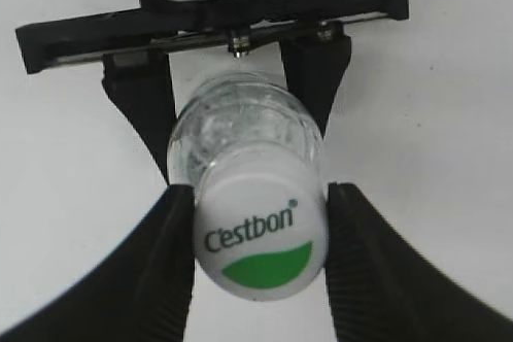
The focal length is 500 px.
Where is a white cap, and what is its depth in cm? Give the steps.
Pixel: (261, 233)
Opposite edges: (261, 144), (261, 300)
Apparent size = 300 − 144 = 156 px
Actual size ≈ 3.4 cm
Distance = focal length × actual size ÷ apparent size = 500 × 3.4 ÷ 156 = 10.9 cm
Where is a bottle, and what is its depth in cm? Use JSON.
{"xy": [270, 207], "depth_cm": 10.4}
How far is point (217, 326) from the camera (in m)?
0.305
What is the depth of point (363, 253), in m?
0.087
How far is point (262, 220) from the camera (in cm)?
10.5
